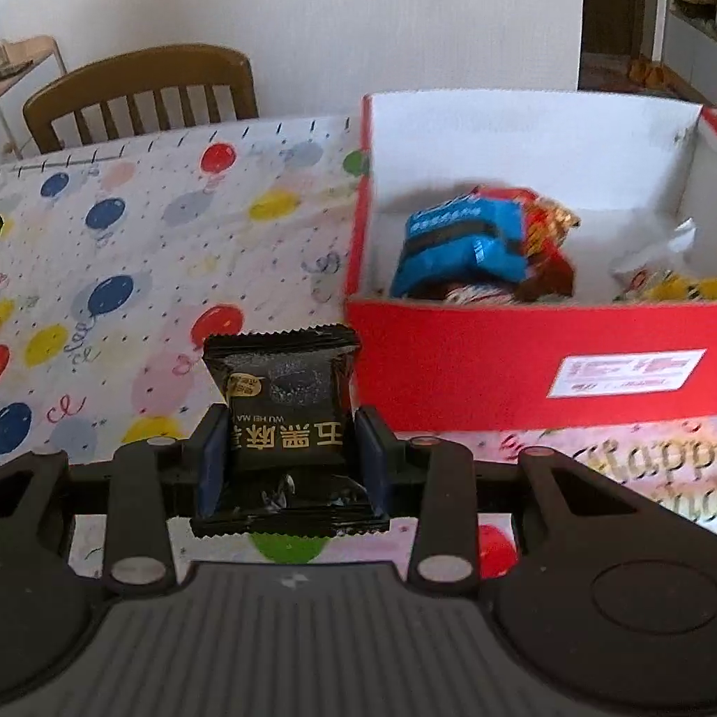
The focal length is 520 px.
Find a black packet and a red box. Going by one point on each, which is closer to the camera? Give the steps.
Black packet: pixel (291, 467), depth ≈ 12.3 cm
Red box: pixel (637, 165), depth ≈ 34.4 cm
Comparison: 12.3 < 34.4
Closer: black packet
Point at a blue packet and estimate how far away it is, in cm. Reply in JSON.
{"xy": [470, 238], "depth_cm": 27.0}
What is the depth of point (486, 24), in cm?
102.5
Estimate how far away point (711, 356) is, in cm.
19.4
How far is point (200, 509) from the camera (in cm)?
9.0
